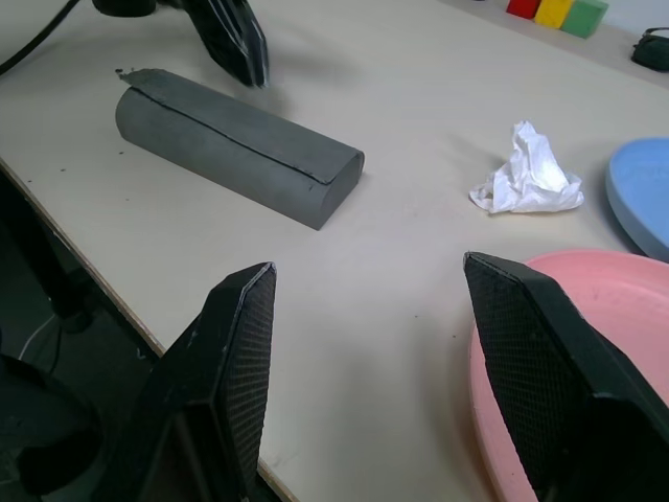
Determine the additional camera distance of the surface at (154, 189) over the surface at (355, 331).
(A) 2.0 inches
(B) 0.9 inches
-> (A) 2.0 inches
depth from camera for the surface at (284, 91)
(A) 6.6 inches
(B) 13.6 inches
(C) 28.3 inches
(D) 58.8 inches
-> (B) 13.6 inches
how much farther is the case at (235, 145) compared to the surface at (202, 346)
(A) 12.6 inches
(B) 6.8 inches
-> (B) 6.8 inches
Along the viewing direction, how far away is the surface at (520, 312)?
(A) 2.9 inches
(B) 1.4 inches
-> (A) 2.9 inches
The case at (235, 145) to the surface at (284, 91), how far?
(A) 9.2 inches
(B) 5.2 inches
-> (B) 5.2 inches
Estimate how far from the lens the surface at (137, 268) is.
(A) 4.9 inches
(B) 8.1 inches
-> (B) 8.1 inches
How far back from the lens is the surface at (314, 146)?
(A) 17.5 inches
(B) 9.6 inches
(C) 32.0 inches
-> (B) 9.6 inches
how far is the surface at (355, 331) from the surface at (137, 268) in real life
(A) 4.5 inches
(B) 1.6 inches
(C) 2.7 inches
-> (A) 4.5 inches
